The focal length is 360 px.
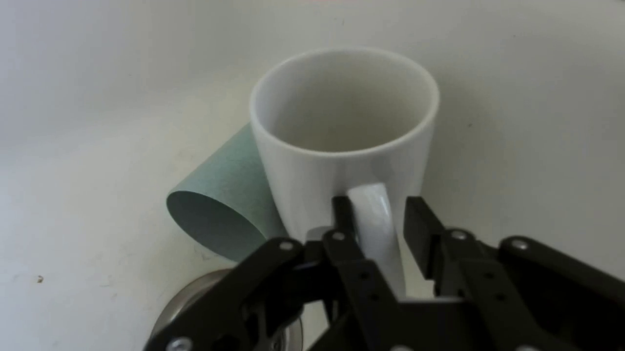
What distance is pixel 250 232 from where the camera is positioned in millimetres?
272

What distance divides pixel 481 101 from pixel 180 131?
27.9cm

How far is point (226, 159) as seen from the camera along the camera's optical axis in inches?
9.15

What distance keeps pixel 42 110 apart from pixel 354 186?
0.348 meters

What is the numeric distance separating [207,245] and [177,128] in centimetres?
15.0

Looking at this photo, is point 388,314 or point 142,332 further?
point 142,332

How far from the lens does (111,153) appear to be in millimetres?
354

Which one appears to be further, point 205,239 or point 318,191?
point 205,239

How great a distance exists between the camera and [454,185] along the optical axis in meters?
0.284

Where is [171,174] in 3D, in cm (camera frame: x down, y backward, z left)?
(-0.3, -33.8, 13.5)

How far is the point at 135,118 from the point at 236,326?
0.345 m

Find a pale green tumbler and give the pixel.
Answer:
[234,185]

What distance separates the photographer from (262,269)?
0.349 feet

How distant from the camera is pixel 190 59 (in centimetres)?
38.3

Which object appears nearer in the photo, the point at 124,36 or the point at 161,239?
the point at 161,239

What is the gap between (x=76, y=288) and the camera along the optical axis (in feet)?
0.912

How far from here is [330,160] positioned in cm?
14.7

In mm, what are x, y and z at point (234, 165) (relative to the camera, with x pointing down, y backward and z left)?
(-7, -229, 51)
